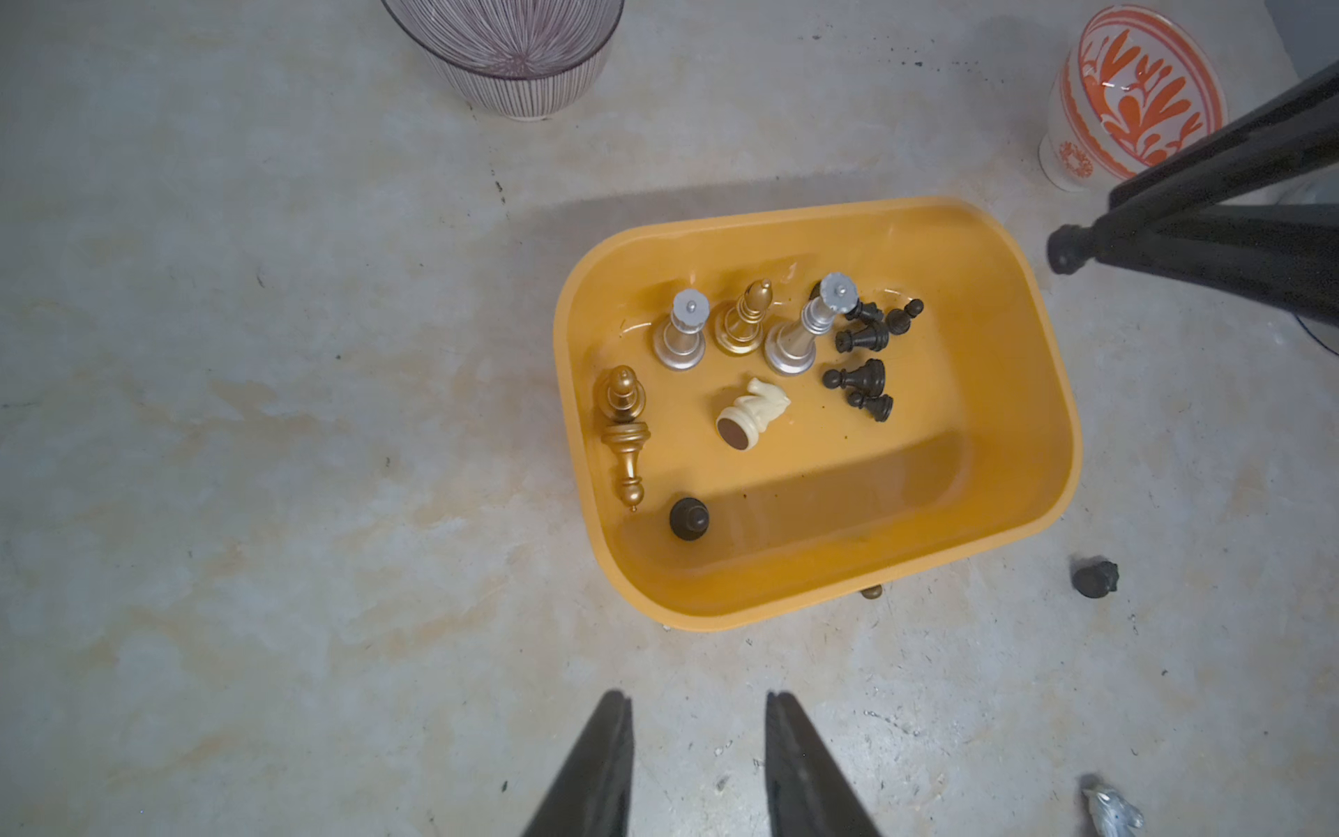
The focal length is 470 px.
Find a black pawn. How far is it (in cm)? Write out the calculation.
Pixel: (862, 379)
Endpoints: (822, 377), (885, 377)
Apparent span = 885 - 822 = 63 px
True span ≈ 3.4 cm
Depth = focal length * true span / apparent span = 470 * 3.4 / 63 = 25.4 cm
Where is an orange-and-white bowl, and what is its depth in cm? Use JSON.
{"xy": [1137, 94], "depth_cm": 32.6}
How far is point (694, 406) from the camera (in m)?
0.26
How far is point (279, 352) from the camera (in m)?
0.23
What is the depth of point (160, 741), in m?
0.20
